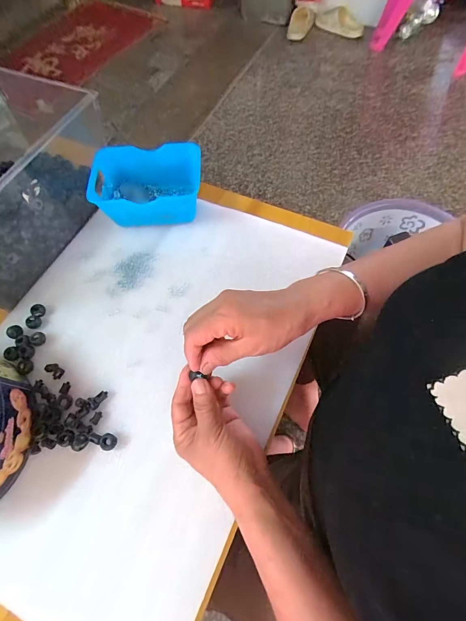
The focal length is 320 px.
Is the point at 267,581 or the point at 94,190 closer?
the point at 267,581

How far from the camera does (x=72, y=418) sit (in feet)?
1.176

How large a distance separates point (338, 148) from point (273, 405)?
1.180 m

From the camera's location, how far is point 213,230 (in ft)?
1.538

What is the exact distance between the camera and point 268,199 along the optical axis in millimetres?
1122

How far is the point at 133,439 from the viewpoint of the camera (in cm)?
36.0

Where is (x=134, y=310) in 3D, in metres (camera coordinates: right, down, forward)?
(-0.129, 0.000, 0.419)

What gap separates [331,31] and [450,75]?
547mm

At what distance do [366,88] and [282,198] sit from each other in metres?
0.677

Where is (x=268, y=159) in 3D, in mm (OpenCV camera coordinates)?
(134, -567, 1199)

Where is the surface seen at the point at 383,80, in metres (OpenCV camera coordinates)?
(0.629, -0.961, 1.337)

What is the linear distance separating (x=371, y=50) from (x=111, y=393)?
5.751 feet

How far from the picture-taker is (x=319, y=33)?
1.425 m

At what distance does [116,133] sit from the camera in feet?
4.234

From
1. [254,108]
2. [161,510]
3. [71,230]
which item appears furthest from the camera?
[254,108]

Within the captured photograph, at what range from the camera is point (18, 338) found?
0.403 meters

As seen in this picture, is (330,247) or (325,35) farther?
(325,35)

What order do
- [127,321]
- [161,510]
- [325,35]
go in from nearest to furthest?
[161,510] < [127,321] < [325,35]

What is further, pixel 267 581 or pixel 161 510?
pixel 161 510

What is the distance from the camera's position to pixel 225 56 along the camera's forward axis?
51.81 inches

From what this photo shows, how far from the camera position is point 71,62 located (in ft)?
4.922

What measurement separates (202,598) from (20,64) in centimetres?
203.4

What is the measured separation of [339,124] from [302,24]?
0.536m
